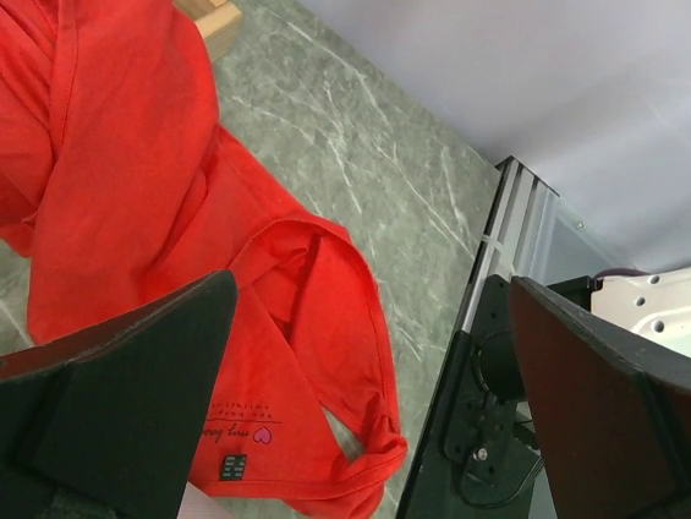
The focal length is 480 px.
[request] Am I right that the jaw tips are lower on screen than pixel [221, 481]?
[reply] no
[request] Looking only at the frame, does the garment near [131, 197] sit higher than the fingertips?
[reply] yes
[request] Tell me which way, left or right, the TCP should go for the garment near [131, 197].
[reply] left
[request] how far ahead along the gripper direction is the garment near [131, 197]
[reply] 11.9cm
